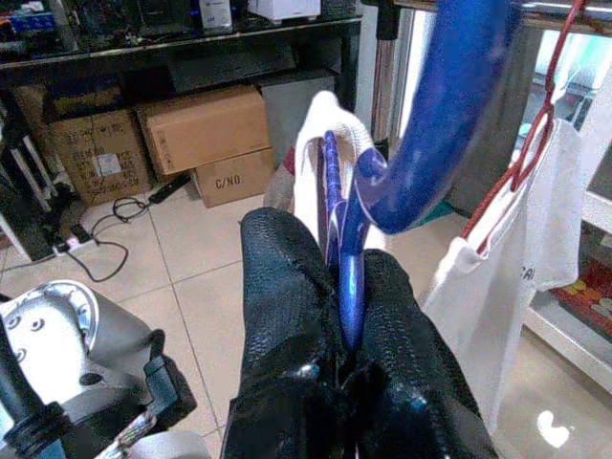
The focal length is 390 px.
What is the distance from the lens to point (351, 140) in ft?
0.462

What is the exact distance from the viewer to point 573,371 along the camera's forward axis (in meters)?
0.929

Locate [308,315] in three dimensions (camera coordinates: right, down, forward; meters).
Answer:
(0.001, 0.014, 0.061)

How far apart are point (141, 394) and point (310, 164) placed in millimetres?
166

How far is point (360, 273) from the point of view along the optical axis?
7.1 cm

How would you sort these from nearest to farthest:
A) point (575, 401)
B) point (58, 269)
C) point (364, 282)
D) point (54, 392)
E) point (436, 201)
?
point (436, 201), point (364, 282), point (54, 392), point (575, 401), point (58, 269)

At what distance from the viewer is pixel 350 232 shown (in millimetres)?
71

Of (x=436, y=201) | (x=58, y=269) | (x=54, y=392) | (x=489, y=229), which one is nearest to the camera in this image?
(x=436, y=201)

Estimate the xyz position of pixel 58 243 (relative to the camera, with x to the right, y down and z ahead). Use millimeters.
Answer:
(-865, 56, 1340)

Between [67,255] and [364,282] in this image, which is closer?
[364,282]

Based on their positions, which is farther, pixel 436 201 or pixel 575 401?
pixel 575 401

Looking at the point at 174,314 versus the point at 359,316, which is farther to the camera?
the point at 174,314

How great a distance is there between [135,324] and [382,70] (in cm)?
42.0

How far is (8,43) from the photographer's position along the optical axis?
3.329 feet

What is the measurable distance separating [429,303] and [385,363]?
0.349 meters

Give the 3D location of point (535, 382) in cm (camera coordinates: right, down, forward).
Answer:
(56.2, 37.9, 92.6)

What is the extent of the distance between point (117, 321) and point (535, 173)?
1.247 ft

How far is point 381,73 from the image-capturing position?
49.5 centimetres

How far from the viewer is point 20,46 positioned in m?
1.027

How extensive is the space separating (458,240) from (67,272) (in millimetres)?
1334

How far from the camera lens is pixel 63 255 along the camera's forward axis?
135.1cm

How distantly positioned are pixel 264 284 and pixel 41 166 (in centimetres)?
169.1

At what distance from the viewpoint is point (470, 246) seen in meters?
0.368
